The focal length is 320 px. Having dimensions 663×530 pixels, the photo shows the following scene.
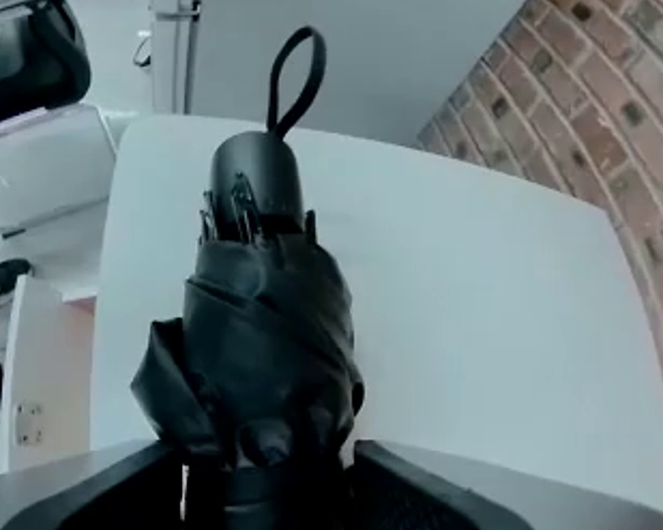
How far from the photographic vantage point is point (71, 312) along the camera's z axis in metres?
0.28

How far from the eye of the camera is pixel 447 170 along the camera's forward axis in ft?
0.86

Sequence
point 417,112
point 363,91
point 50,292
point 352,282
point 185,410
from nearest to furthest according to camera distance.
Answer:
point 185,410 → point 352,282 → point 50,292 → point 363,91 → point 417,112

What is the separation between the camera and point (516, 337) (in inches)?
9.20

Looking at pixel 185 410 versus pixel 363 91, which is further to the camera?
pixel 363 91

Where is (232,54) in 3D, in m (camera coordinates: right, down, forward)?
(-0.127, -0.300, 0.399)

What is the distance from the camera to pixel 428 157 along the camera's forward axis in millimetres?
259

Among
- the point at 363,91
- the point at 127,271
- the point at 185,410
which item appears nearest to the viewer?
the point at 185,410

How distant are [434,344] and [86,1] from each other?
2.18 metres

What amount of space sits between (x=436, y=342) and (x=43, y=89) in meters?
0.75

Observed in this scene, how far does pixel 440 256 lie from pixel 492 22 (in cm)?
47.6

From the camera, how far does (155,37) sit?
33.2cm

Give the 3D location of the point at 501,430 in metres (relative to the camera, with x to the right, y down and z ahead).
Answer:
(0.119, 0.109, 0.202)

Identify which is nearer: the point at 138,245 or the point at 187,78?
the point at 138,245

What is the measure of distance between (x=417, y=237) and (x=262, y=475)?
0.593 feet

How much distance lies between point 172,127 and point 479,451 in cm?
28.3

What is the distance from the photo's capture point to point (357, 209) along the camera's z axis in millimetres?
210

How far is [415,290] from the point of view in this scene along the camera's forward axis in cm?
20.8

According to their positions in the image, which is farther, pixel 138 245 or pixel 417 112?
pixel 417 112

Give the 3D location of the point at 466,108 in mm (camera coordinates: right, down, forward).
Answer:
(285, -316, 632)

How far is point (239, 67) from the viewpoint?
0.42 metres

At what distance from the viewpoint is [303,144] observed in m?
0.21

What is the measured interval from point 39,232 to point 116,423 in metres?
0.91
